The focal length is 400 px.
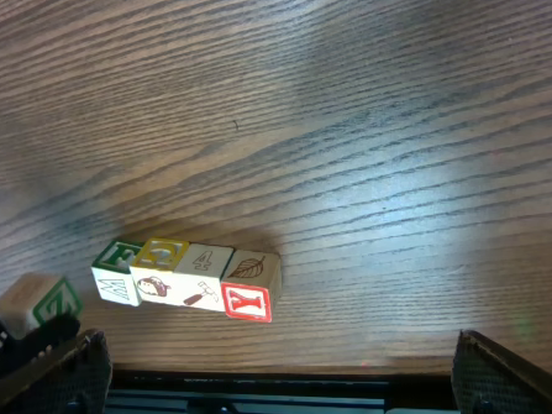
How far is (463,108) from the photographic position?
176 millimetres

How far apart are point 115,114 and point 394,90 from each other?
0.149 m

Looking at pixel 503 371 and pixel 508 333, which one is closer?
pixel 503 371

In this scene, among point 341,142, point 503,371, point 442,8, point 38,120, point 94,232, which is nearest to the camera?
point 503,371

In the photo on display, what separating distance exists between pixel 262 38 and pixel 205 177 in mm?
86

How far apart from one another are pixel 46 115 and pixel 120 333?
0.202 meters

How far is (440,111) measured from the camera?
180 millimetres

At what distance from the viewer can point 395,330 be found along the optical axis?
0.267m

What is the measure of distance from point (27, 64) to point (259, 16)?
0.136 metres

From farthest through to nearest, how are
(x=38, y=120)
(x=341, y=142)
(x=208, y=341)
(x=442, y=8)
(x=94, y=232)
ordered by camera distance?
(x=208, y=341) > (x=94, y=232) > (x=38, y=120) > (x=341, y=142) > (x=442, y=8)

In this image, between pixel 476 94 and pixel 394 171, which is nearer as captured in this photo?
pixel 476 94

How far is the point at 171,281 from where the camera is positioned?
9.75 inches

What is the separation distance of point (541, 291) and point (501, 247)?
0.039 meters

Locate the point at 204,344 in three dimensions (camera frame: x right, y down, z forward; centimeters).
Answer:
(-5.9, 11.3, 33.2)

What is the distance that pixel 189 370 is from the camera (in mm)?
360

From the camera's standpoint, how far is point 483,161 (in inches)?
7.38

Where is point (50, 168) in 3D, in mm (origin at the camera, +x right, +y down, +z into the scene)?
(-146, -25, 258)

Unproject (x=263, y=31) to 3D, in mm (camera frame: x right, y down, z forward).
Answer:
(-5, -78, 178)

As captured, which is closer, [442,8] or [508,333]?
[442,8]

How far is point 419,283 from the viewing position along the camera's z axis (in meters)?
0.240

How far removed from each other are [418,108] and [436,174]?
0.120 feet

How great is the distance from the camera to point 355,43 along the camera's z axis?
172 mm

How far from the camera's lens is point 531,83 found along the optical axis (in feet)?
0.538
